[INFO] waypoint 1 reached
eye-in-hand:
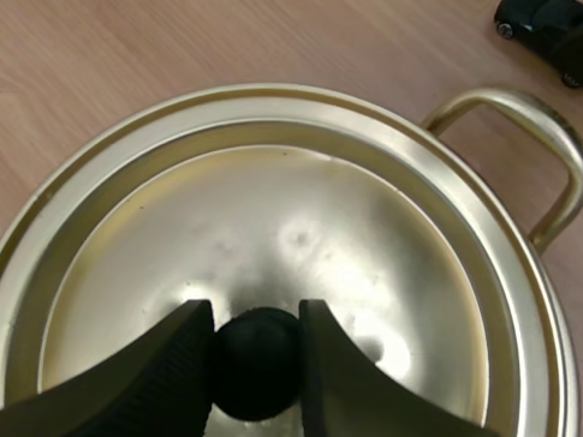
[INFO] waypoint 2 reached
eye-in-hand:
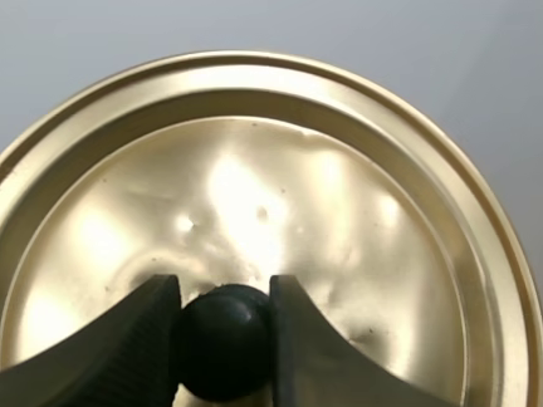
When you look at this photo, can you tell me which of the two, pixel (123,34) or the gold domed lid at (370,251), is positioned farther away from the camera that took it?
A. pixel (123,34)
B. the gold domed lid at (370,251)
A. pixel (123,34)
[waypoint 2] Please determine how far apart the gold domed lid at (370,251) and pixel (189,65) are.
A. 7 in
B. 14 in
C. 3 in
C. 3 in
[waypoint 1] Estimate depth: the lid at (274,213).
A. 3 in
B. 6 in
B. 6 in
